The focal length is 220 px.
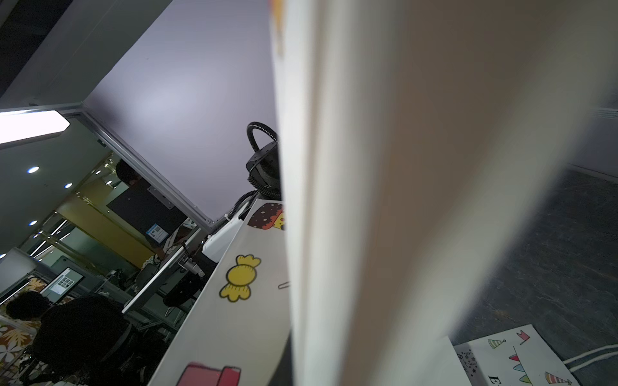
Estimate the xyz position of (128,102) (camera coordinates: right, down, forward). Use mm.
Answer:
(-572, -251, 680)

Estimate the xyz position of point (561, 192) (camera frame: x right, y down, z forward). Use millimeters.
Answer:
(612, 11, 528)

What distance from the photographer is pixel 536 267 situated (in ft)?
1.504

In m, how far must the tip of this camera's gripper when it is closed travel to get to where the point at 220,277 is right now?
0.090

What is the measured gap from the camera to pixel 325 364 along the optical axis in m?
0.084

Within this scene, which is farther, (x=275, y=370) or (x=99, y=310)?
(x=99, y=310)

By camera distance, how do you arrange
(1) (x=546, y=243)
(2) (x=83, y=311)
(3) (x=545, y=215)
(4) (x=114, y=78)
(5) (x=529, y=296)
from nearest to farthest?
(5) (x=529, y=296) < (1) (x=546, y=243) < (3) (x=545, y=215) < (4) (x=114, y=78) < (2) (x=83, y=311)

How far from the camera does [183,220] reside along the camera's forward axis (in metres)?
0.933

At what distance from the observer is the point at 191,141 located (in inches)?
29.08

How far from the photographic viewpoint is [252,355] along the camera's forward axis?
0.115 metres

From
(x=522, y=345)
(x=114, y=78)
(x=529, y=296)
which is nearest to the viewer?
(x=522, y=345)

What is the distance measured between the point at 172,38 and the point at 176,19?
0.047 metres

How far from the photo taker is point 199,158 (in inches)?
30.00

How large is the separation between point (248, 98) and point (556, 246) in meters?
0.856

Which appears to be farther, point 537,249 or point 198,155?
point 198,155

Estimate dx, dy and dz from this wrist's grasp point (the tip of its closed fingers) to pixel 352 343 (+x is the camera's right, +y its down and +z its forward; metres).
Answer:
(0.020, 0.020, 0.011)

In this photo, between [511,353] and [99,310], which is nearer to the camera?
[511,353]

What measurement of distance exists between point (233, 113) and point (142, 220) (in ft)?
1.829

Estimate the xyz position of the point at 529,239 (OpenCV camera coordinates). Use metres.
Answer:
(0.507, 0.113, 0.501)

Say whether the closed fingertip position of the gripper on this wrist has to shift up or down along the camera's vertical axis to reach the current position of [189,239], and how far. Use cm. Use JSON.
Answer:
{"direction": "down", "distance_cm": 15.0}

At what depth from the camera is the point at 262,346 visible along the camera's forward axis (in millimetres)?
119

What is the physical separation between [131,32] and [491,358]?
42.76 inches

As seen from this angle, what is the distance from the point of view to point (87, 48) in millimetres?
527

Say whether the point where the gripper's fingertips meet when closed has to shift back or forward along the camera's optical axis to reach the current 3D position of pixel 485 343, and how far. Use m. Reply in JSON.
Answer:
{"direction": "forward", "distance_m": 0.330}

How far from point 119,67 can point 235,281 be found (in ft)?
2.670

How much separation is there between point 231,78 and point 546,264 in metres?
0.903

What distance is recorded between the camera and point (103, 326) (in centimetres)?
197.5
